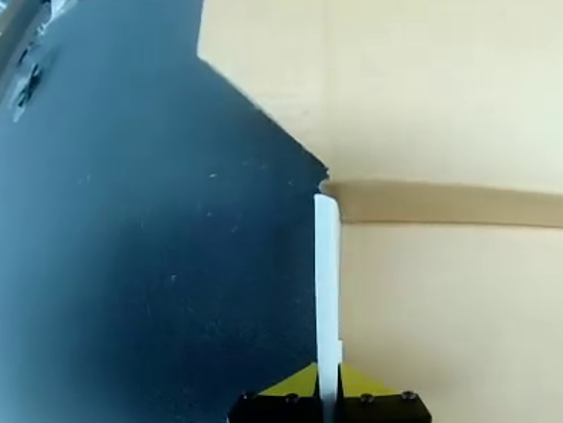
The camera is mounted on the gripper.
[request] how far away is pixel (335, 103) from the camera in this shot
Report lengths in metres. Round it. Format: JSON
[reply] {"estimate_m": 0.13}
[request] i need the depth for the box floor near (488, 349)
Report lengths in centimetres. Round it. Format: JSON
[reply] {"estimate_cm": 9}
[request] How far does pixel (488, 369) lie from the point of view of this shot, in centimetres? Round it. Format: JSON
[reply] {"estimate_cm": 9}
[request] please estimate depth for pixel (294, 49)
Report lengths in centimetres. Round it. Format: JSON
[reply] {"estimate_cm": 14}
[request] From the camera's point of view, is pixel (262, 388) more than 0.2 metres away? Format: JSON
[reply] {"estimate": false}
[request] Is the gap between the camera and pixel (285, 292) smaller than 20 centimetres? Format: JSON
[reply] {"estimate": true}
